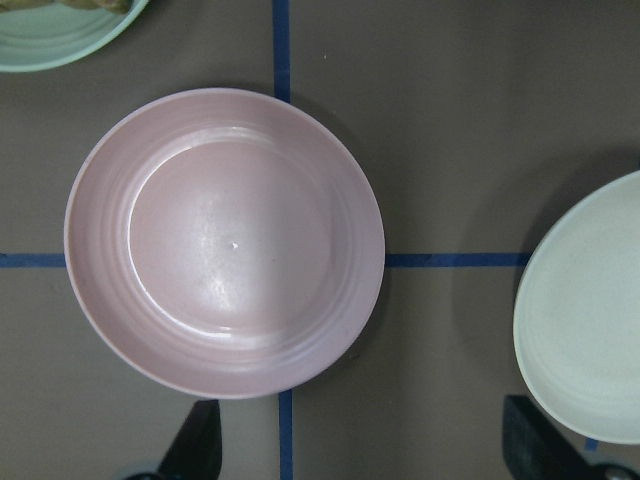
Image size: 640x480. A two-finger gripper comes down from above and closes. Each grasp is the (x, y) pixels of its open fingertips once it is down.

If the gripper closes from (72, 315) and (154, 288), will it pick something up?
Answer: Yes

